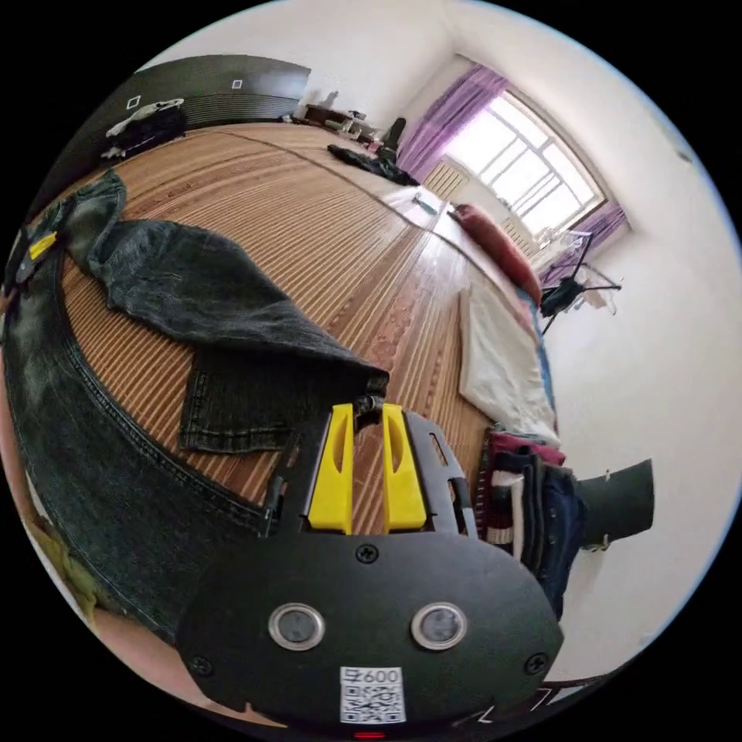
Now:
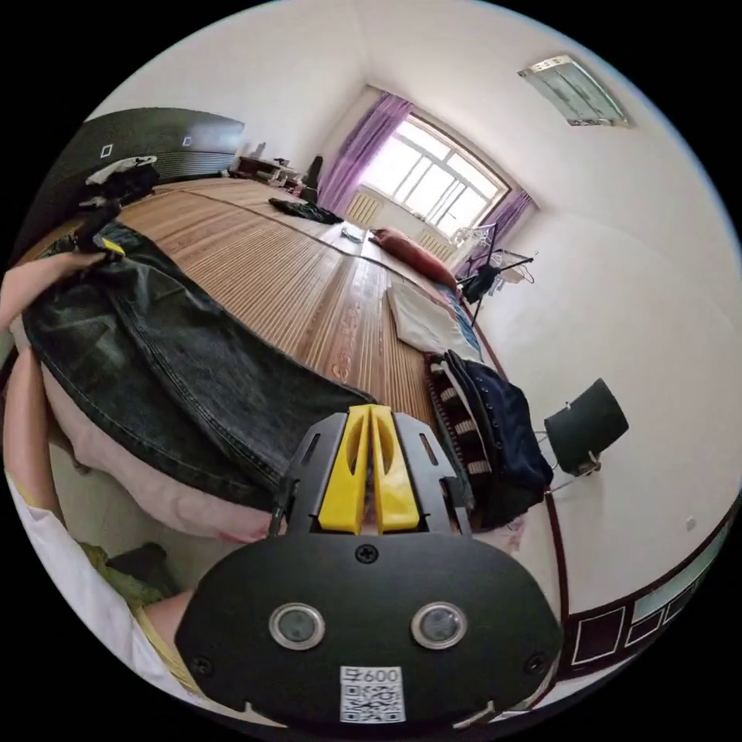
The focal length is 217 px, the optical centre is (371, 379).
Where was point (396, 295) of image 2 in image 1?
[472, 305]
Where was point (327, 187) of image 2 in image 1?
[408, 150]
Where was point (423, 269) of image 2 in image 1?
[507, 267]
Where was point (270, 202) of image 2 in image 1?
[329, 148]
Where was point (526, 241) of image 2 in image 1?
[613, 262]
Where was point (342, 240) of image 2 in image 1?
[413, 207]
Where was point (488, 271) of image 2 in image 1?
[571, 286]
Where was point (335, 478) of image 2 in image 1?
moved
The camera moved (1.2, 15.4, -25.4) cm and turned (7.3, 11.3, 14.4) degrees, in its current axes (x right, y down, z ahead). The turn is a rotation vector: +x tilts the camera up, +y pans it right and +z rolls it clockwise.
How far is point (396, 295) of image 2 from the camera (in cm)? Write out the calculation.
In image 1: (472, 305)
Lens distortion: too large to triangulate
Depth by eye ≈ 83.5 cm
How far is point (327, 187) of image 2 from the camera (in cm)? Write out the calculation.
In image 1: (408, 150)
Lens distortion: too large to triangulate
Depth by eye ≈ 304.4 cm
